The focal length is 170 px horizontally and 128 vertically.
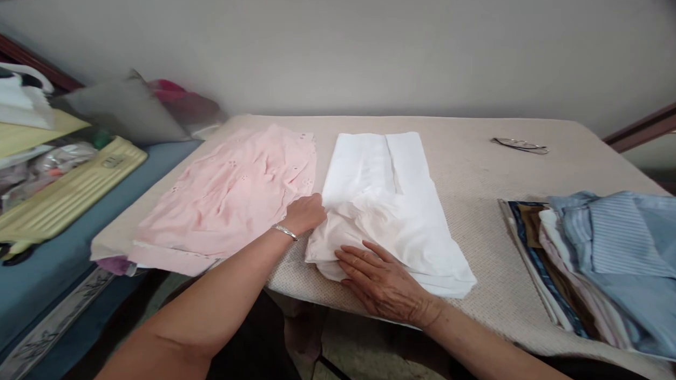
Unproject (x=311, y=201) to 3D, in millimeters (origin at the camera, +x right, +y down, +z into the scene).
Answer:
(-57, 32, 348)

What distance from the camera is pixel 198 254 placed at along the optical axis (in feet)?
1.067

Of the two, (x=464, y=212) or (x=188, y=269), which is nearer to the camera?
(x=188, y=269)

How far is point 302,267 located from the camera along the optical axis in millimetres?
336

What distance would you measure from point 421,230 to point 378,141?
15.44 inches

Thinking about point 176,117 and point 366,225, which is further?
point 176,117

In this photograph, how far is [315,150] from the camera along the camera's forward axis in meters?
0.570

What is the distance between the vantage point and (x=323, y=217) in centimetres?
33.8

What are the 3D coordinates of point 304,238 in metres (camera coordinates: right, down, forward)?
(-0.076, 0.145, 0.371)

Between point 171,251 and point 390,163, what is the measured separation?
24.24 inches

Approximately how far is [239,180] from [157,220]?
0.754 feet

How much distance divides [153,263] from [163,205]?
0.620ft

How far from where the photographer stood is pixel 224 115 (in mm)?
726

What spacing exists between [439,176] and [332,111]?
0.544 m

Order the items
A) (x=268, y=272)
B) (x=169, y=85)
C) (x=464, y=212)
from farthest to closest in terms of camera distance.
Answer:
(x=169, y=85) → (x=464, y=212) → (x=268, y=272)

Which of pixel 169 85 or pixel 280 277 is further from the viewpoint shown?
pixel 169 85

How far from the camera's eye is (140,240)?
0.323 m

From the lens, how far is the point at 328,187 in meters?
0.467

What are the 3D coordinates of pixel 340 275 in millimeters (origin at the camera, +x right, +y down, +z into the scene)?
(3, 210, 313)

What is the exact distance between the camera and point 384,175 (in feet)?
1.645

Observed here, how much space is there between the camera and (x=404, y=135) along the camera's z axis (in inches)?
23.96

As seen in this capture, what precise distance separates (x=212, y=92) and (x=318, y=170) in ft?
2.410

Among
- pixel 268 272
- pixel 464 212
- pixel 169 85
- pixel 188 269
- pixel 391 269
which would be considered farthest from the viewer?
pixel 169 85
